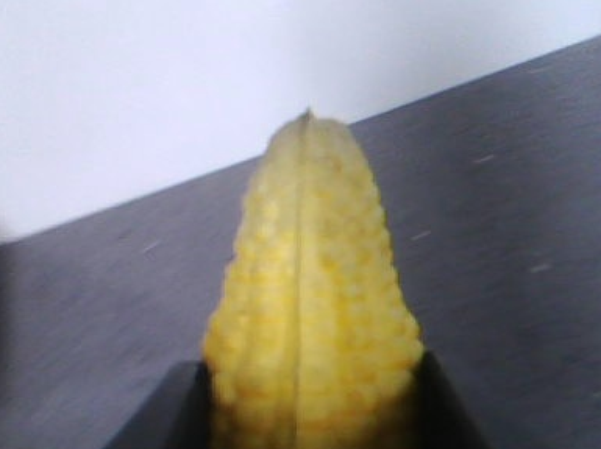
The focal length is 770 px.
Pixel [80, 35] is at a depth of 46.8 cm.
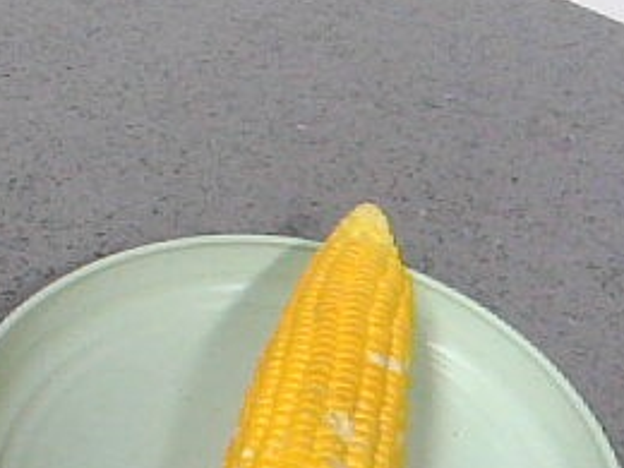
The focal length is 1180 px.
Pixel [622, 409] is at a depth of 41.4 cm.
